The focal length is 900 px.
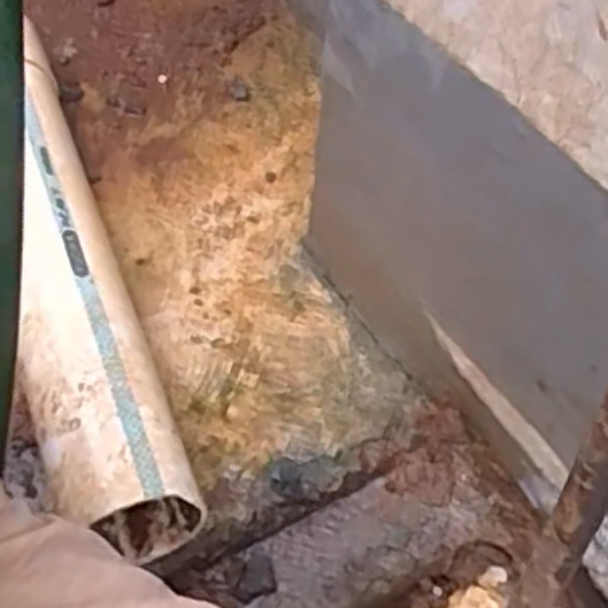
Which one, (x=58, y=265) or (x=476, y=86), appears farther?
(x=58, y=265)

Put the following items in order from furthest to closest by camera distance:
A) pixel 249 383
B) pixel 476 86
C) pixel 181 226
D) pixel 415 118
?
1. pixel 181 226
2. pixel 249 383
3. pixel 415 118
4. pixel 476 86

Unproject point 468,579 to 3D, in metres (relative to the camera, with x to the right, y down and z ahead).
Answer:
(0.121, 0.202, 0.671)

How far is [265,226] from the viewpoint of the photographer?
2.553ft

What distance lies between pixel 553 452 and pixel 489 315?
8.9cm

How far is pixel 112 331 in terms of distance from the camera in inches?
24.56

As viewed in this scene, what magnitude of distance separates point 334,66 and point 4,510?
13.98 inches

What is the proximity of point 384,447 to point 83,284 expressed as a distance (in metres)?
0.249

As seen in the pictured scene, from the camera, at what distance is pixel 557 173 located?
44.4 centimetres

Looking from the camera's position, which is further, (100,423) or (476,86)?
(100,423)

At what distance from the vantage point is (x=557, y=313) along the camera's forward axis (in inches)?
19.11

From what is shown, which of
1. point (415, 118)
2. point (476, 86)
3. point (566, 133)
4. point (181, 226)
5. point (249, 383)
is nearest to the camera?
point (566, 133)

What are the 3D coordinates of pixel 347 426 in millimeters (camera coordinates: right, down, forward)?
(32, 89, 662)

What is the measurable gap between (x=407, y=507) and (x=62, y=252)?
1.021ft

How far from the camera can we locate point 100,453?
1.842 feet

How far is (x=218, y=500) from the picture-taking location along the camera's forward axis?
639mm

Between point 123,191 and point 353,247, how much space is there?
248 mm

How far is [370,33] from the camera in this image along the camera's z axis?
540mm

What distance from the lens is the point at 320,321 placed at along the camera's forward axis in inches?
28.38

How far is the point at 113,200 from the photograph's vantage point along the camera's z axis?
0.807 m

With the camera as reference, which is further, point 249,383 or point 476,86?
point 249,383

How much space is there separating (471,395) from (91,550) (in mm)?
282

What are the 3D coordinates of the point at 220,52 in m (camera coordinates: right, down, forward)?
(-0.087, -0.261, 0.925)
